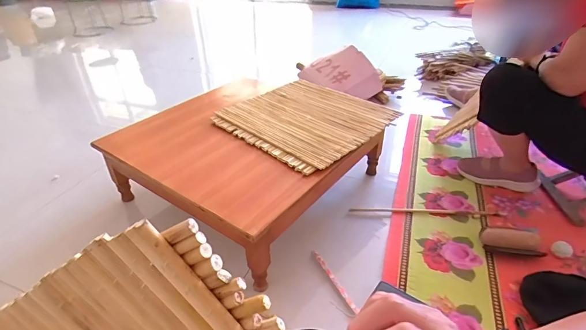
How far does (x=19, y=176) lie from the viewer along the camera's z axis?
1327 millimetres

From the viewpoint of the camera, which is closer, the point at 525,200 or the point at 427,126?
the point at 525,200

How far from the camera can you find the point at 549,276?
857mm

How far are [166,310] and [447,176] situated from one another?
48.38 inches

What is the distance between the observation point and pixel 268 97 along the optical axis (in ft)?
4.156

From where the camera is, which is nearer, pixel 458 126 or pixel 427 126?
pixel 458 126

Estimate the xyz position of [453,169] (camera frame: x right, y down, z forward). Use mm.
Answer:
(579, 18, 1292)

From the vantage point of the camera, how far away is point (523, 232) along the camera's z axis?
3.224 feet

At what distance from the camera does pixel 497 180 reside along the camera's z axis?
121.6 cm

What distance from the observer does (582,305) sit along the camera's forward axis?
81.1 centimetres

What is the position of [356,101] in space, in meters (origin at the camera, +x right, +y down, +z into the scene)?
(0.217, -0.219, 1.233)

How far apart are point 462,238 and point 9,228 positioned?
54.88 inches

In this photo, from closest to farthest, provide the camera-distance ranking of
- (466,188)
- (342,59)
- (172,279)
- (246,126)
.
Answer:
(172,279)
(246,126)
(466,188)
(342,59)

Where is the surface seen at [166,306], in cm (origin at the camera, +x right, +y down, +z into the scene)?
(-8.0, 9.0, 22.7)

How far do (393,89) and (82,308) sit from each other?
1706mm

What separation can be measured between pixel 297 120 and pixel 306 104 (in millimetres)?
100

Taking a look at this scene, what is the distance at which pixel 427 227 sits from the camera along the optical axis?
1.070 metres

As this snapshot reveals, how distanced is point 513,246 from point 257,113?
843mm

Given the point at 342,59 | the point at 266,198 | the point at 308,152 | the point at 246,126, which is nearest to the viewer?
the point at 266,198

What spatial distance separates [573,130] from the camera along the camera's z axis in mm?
866

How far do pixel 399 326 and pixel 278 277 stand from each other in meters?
0.805

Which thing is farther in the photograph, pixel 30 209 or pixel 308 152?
pixel 30 209

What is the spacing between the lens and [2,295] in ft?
3.110
